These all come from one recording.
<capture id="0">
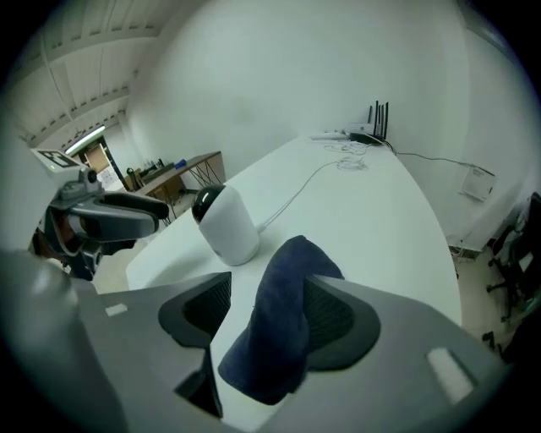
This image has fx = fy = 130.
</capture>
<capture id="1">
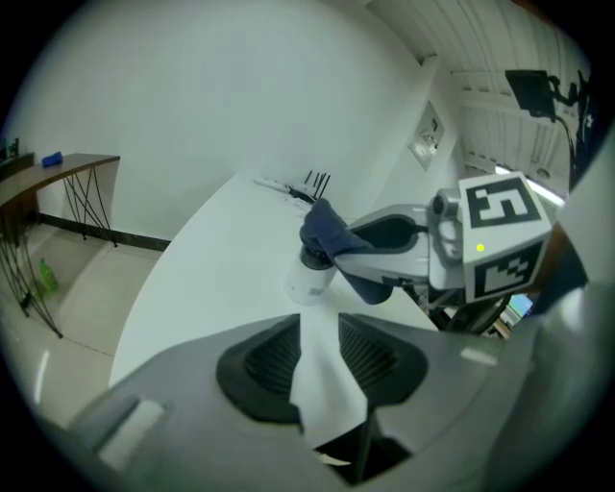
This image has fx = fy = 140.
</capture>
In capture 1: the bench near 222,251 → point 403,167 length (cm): 145
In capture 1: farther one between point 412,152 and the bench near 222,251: point 412,152
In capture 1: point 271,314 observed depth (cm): 18
